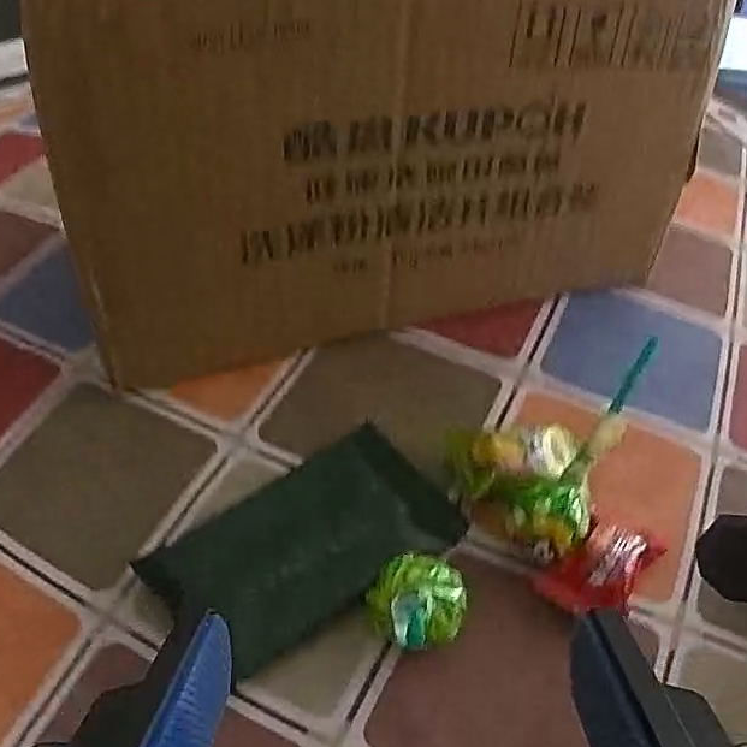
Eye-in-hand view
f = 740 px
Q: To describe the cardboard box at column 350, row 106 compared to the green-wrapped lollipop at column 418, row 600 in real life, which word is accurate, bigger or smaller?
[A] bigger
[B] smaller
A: [A]
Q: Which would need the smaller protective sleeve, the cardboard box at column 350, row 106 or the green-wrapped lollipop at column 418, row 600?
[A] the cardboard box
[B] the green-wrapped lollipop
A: [B]
